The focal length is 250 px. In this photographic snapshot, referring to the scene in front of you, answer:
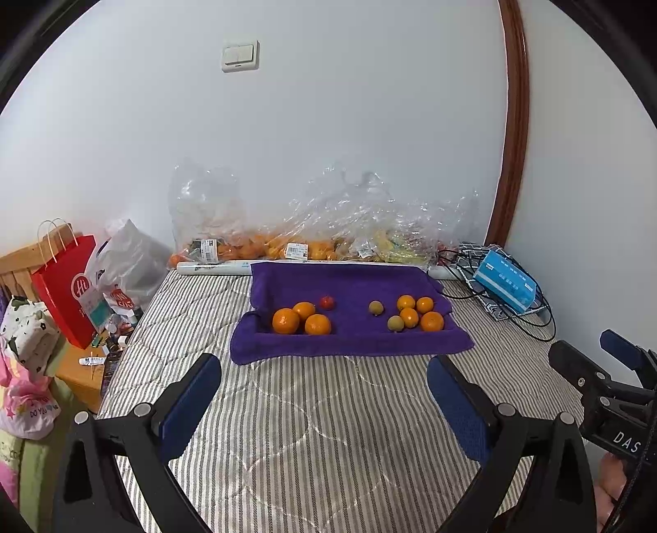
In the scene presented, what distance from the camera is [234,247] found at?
560mm

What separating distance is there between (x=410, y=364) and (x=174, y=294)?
1.548 feet

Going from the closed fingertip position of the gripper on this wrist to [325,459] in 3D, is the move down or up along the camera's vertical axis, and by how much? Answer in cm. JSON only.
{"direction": "down", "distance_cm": 16.5}

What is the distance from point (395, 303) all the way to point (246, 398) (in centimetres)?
31.7

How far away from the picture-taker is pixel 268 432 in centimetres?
26.1

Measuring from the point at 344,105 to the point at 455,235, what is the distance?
17.98 inches

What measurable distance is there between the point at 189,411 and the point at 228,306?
0.40m

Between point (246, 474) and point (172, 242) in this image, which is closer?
point (246, 474)

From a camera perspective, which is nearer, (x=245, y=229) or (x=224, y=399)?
(x=224, y=399)

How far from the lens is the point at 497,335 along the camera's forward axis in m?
0.41

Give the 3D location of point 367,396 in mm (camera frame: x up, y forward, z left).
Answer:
(-152, 315, -59)

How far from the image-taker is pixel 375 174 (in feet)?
1.95

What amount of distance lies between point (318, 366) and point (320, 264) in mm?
230

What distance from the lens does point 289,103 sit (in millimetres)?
477

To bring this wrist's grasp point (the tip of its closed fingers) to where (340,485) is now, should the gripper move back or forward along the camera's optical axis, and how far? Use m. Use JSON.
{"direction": "forward", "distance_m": 0.081}

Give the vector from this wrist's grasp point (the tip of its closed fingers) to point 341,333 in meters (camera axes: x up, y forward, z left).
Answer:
(-0.045, 0.275, -0.028)

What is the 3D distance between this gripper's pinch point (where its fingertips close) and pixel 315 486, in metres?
0.20

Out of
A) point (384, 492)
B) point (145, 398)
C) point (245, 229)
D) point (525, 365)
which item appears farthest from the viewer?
point (245, 229)

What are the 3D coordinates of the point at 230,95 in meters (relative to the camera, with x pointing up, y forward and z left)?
(0.447, 0.443, 0.222)

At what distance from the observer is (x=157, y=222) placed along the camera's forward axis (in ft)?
1.93

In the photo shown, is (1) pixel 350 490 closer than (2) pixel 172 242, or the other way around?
(1) pixel 350 490

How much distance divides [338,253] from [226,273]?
0.855 ft

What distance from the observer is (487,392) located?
11.96 inches

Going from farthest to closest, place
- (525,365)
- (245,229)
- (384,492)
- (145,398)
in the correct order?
(245,229) > (525,365) > (145,398) > (384,492)

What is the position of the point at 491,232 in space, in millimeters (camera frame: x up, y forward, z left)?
(177, 708, -568)

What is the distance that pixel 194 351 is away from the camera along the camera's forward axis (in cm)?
35.6

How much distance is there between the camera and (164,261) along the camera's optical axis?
0.62m
